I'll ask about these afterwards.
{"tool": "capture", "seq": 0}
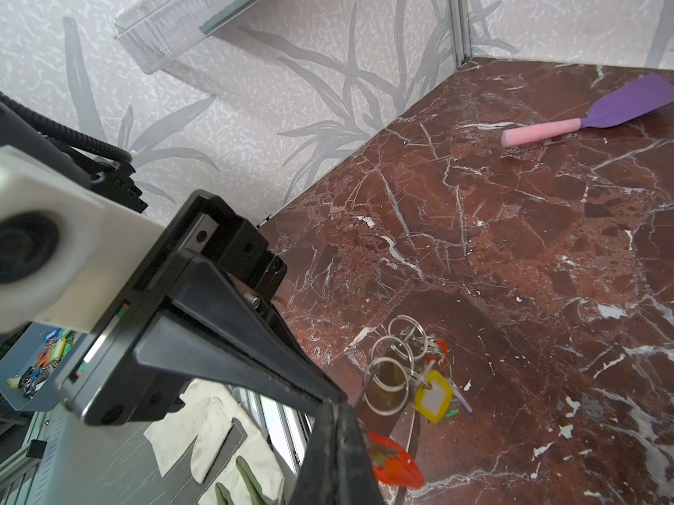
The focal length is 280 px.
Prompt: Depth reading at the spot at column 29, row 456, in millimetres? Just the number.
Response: 524

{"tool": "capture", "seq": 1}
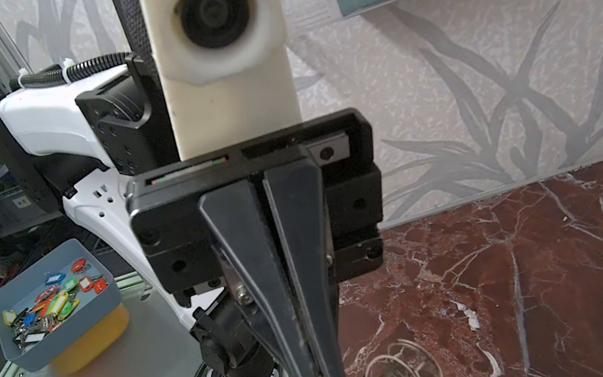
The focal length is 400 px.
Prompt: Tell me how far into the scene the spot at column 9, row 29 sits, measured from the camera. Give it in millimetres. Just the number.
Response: 633

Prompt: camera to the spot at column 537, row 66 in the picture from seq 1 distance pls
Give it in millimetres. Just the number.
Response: 687

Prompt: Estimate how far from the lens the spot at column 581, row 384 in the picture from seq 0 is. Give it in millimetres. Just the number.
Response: 271

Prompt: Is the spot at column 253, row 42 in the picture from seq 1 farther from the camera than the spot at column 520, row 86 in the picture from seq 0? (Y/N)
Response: N

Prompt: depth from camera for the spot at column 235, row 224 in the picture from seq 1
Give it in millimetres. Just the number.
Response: 137

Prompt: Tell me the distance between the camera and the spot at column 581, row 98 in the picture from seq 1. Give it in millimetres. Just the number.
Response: 710

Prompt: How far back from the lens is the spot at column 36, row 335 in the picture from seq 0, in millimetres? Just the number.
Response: 635

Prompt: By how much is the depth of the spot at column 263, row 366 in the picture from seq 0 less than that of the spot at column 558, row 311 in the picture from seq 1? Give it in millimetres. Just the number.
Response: 366

